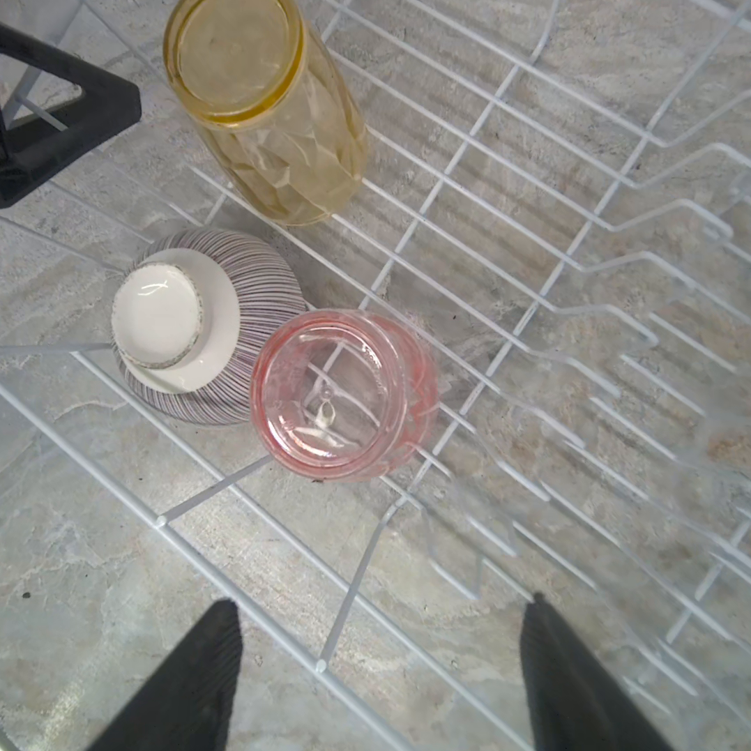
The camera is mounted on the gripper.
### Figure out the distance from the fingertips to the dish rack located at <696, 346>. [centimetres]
24.3

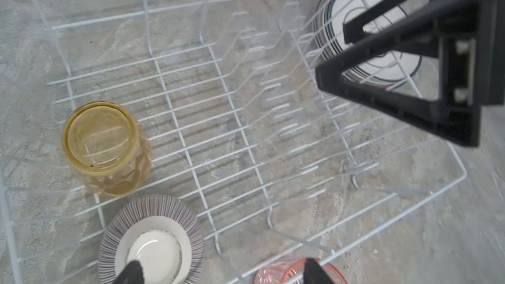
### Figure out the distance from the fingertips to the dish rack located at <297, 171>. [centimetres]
31.8

